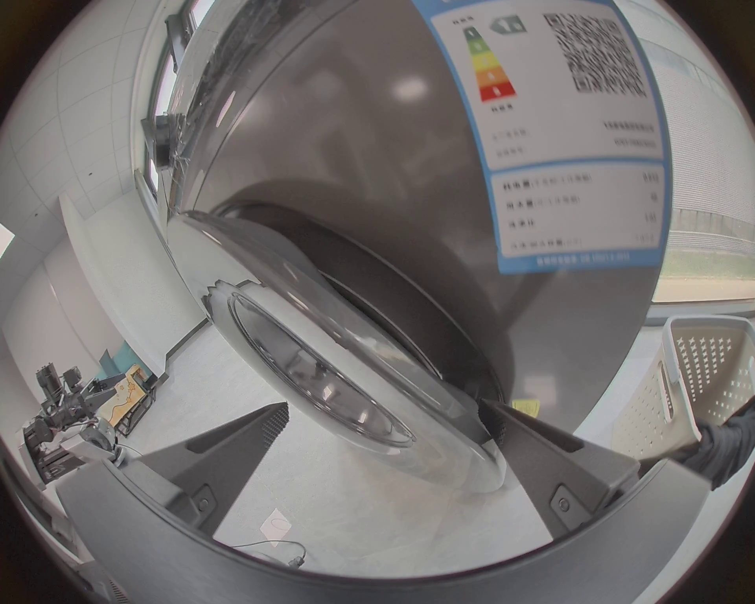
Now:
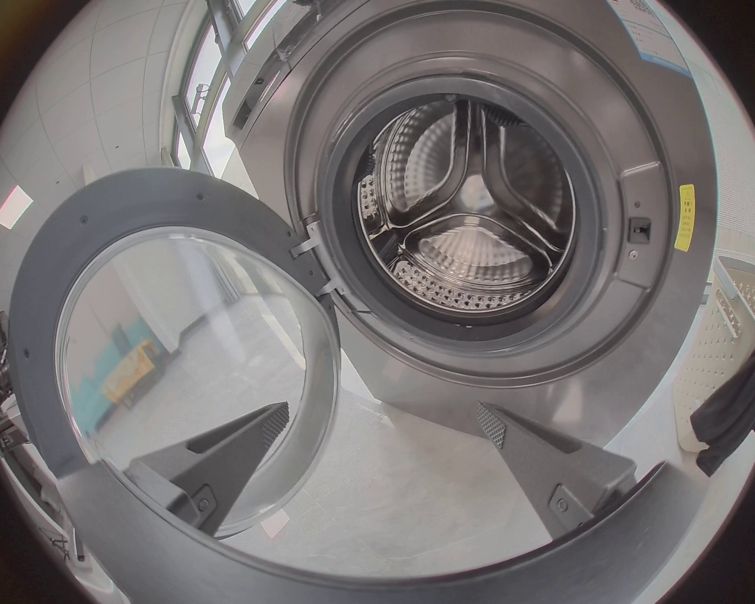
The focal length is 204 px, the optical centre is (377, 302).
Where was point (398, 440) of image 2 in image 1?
[353, 465]
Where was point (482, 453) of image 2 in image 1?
[417, 480]
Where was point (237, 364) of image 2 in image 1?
[223, 390]
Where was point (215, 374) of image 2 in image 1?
[204, 398]
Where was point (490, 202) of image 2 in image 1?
hidden
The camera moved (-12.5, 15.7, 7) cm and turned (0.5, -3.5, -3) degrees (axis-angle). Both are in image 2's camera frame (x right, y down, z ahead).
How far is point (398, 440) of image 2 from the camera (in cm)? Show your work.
In image 1: (353, 465)
Lens distortion: too large to triangulate
Estimated depth ≈ 46.9 cm
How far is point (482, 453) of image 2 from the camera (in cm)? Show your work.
In image 1: (417, 480)
Lens distortion: too large to triangulate
Estimated depth ≈ 36.2 cm
